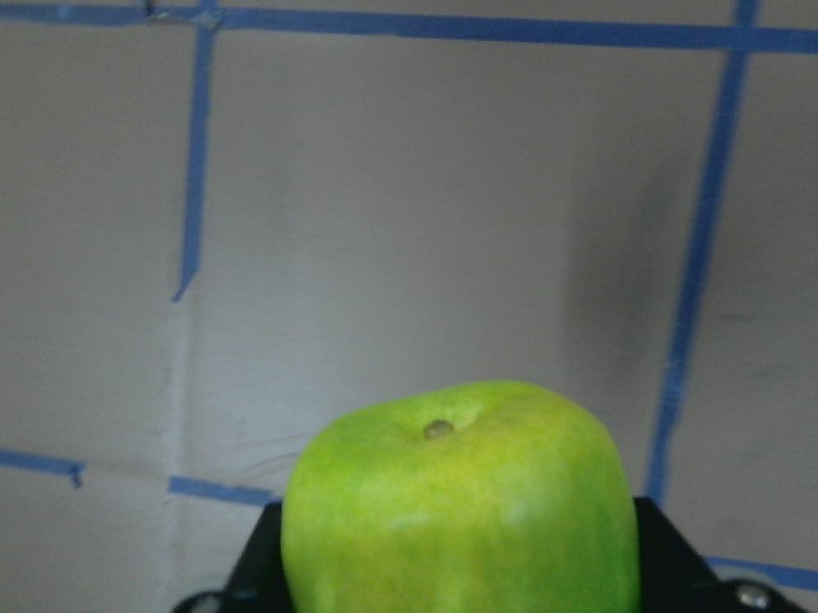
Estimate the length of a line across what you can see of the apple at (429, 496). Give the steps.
Real size: about 8.3 cm
Edge pixels: (285, 496), (630, 496)
Apparent size = 630 - 285 = 345 px
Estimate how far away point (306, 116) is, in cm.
27.8
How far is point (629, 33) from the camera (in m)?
0.25
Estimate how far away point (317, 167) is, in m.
0.28
